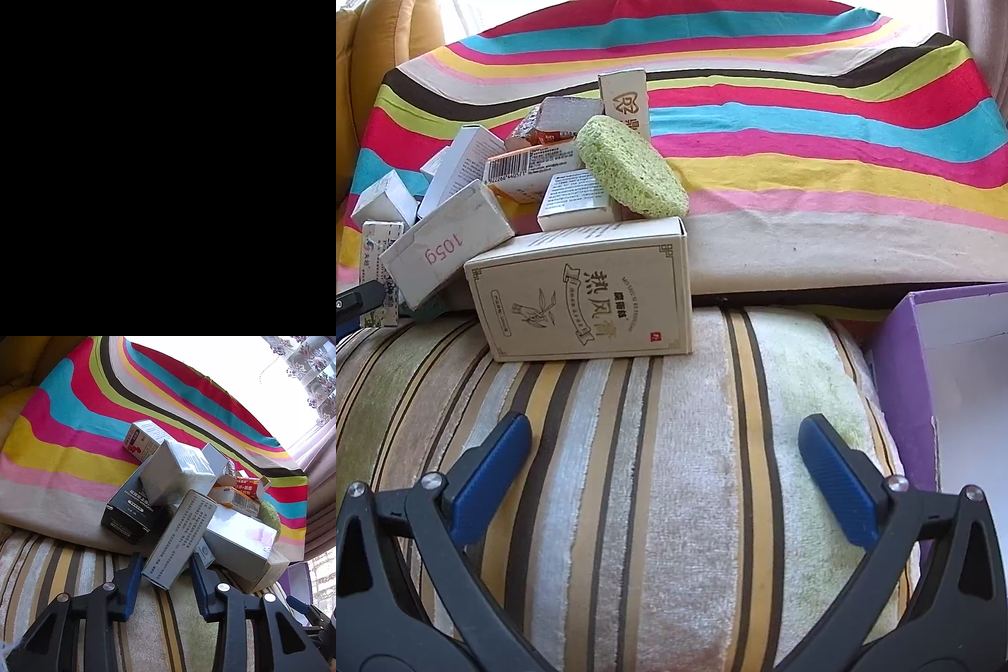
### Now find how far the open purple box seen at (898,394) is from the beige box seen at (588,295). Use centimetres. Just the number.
17.3

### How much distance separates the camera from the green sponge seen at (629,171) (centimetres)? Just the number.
12.9

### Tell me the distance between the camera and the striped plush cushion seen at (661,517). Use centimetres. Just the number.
8.2

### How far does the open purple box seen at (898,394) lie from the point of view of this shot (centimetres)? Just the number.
14.7

